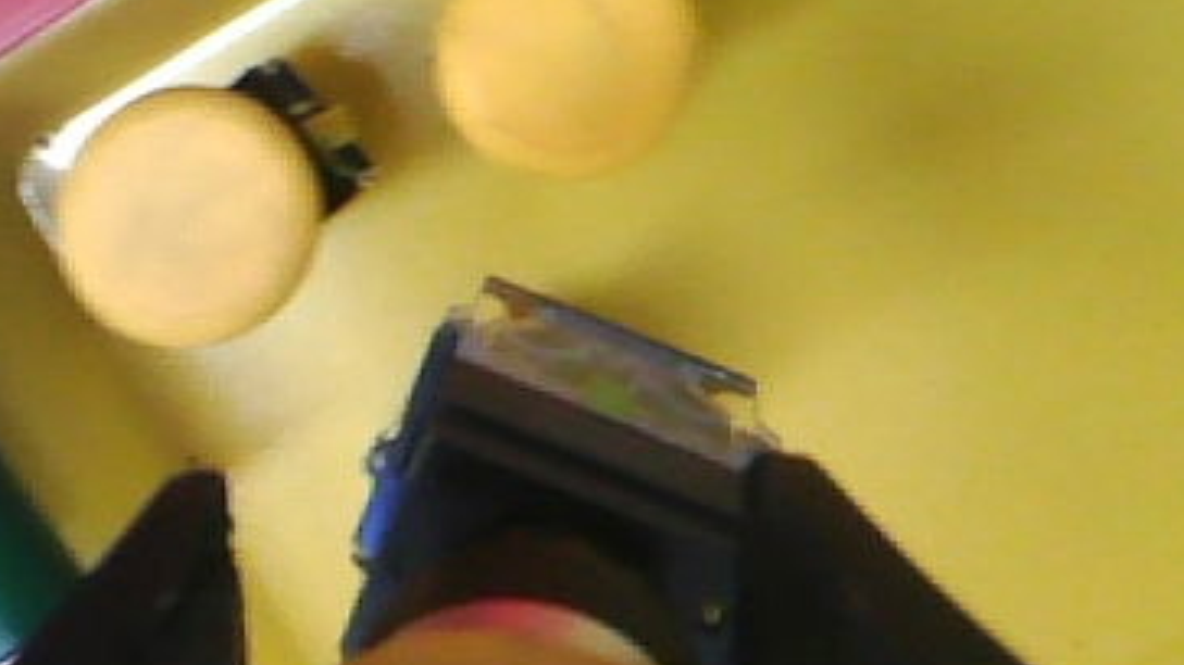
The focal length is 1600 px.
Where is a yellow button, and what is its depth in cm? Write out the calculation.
Location: (569, 27)
Endpoints: (438, 47), (696, 47)
Span in the image = 696 - 438 = 258 px
True span ≈ 3.7 cm
Distance from the camera = focal length · true span / span in the image = 1600 · 3.7 / 258 = 22.9 cm
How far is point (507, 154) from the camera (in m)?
0.23
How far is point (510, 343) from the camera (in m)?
0.16
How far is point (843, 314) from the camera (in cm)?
30.6
